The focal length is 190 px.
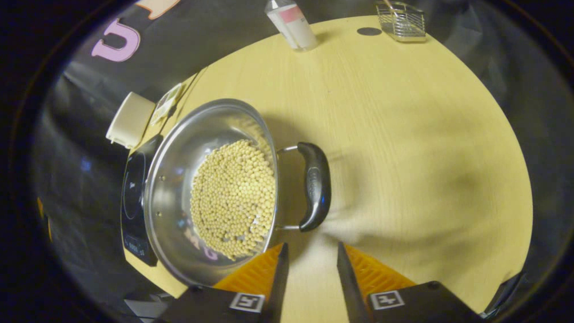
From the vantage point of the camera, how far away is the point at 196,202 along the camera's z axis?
0.937 ft

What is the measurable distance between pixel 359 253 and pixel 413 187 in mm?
108

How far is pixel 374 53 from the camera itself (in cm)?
25.0

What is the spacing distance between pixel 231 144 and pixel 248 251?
183mm

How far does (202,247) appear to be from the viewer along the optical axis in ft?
0.808

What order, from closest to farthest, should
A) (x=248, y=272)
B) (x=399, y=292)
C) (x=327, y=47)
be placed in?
(x=399, y=292) → (x=248, y=272) → (x=327, y=47)

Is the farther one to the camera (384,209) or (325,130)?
(325,130)

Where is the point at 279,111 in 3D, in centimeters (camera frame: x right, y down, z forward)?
(-1.3, -9.0, 28.3)

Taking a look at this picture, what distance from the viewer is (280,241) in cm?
20.9

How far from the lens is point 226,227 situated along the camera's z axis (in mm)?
245

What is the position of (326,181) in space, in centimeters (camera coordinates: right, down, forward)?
(2.9, 1.7, 13.1)

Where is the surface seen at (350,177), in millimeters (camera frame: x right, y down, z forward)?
(72, 21, 201)

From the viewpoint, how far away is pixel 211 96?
16.08 inches

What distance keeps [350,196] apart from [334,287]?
0.418 ft

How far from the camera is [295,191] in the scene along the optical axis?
223 mm

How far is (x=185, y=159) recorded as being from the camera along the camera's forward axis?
290 millimetres

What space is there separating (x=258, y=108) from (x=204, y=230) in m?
0.249

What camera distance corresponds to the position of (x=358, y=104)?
229mm

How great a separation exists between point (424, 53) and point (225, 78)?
45.4 centimetres

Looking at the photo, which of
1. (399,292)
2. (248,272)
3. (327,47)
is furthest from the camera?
(327,47)

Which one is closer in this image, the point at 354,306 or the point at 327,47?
the point at 354,306

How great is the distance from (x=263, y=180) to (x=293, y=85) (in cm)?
18.9
